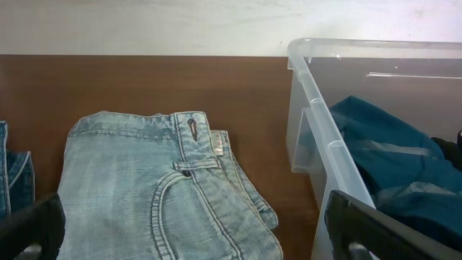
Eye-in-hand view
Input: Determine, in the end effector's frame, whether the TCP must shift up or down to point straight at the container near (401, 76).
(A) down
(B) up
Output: A
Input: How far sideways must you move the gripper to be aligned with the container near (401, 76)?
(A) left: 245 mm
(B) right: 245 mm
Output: B
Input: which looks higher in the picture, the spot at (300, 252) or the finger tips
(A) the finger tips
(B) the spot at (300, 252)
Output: A
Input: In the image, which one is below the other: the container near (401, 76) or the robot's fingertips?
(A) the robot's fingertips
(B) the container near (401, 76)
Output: A
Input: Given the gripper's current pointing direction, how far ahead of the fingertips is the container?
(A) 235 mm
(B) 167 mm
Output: A
